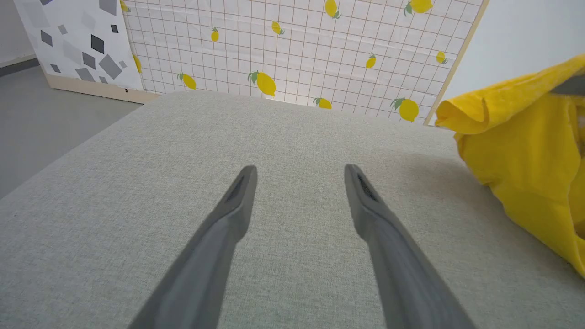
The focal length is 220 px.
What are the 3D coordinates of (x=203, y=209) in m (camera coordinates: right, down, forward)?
(-0.085, 0.051, 0.215)

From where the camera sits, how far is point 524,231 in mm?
225

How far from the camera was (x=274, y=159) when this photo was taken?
28.1 centimetres

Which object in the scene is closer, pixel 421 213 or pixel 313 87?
pixel 421 213

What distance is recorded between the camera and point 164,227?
197mm

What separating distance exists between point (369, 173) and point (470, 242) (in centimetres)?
11.9

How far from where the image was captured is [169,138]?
0.997 ft

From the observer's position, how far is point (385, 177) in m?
0.27

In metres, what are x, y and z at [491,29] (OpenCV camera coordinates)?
(0.777, -0.492, 0.829)

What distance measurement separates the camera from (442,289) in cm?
6.0

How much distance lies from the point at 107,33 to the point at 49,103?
480mm

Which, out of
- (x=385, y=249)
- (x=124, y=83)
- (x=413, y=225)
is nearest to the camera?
(x=385, y=249)

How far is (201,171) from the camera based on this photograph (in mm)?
256

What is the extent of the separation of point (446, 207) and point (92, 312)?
326 mm

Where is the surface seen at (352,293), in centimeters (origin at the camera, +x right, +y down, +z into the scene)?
(4.7, 10.5, 16.8)

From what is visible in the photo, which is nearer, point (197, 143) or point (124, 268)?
point (124, 268)

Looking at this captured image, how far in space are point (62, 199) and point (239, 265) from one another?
0.19 metres

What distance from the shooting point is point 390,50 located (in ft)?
2.57

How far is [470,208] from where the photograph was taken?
24.4 cm

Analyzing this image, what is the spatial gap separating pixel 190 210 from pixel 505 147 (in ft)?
1.05

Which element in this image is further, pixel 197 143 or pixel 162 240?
pixel 197 143

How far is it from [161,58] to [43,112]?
1.969 feet

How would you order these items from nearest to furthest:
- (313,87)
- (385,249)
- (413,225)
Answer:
(385,249) < (413,225) < (313,87)
